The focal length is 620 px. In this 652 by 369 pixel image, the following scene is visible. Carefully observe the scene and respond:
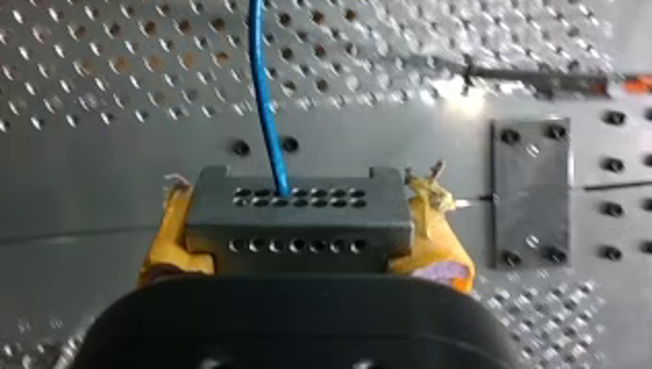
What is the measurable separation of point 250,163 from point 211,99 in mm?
48

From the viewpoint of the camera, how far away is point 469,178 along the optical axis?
1.381 feet

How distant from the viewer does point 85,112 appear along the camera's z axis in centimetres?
38.3

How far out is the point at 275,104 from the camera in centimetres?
39.6

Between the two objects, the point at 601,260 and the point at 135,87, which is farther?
the point at 601,260

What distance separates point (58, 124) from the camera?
0.383m

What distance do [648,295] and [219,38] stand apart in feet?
1.141

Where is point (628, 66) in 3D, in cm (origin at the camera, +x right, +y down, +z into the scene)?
(19.9, -7.8, 42.0)

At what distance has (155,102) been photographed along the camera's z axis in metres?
0.387

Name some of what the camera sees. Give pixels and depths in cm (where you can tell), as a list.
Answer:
- grey connector (296, 215)
- blue cable (261, 44)
- perforated table (17, 44): 37.0 cm

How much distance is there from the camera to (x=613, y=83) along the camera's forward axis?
16.56 inches

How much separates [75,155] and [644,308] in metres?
0.405

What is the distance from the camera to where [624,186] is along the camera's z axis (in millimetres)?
435

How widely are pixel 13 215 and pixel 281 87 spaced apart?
0.189 m

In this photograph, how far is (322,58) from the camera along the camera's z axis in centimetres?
39.4

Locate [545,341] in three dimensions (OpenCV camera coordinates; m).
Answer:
(0.156, 0.112, 0.450)
